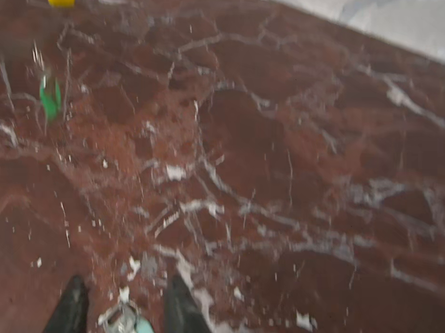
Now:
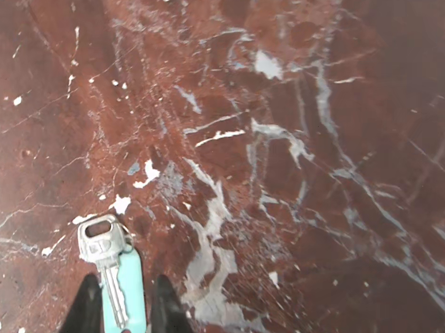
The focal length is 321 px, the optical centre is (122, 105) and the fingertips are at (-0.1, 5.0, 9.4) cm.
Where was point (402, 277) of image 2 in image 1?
[312, 253]
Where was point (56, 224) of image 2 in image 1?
[88, 331]
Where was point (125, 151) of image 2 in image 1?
[114, 260]
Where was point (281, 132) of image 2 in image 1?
[199, 203]
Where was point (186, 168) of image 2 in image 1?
[155, 251]
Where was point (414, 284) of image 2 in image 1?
[321, 254]
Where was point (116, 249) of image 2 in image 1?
[131, 323]
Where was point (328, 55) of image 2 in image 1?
[204, 151]
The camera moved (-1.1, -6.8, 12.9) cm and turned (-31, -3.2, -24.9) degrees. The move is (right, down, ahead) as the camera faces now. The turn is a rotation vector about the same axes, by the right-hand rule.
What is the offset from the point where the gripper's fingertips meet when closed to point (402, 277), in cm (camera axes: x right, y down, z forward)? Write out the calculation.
In image 1: (312, 253)
Lens distortion: small
Corrected for the turn = (312, 253) rotated by (31, 3.2, 24.9) degrees = (271, 137)
Disparity in y = 137 - 277 = -140 px
Pixels from centre = 137 - 105 = 32 px
Depth = (focal length * move down - pixels from centre * move ahead) / disparity = (321 * (-6.8) - 32 * 12.9) / (-140) = (-2182.8 - 412.8) / (-140) = -2595.6 / (-140) = 18.5 cm
Right of the camera ≈ 16.2 cm
Down from the camera ≈ 9.3 cm
From the fingertips = (right, down, depth) - fingertips = (16.2, 9.3, 18.5) - (-0.1, 5.0, 9.4) = (16.3, 4.3, 9.1) cm
Between the fingers? no
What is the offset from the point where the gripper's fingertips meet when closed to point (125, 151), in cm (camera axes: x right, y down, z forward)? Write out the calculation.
In image 1: (114, 260)
Lens distortion: small, but non-square pixels can throw off triangulation
Depth by eye ≈ 19.0 cm
Right of the camera ≈ 0.2 cm
Down from the camera ≈ 2.5 cm
From the fingertips = (right, down, depth) - fingertips = (0.2, 2.5, 19.0) - (-0.1, 5.0, 9.4) = (0.3, -2.5, 9.6) cm
Between the fingers? no
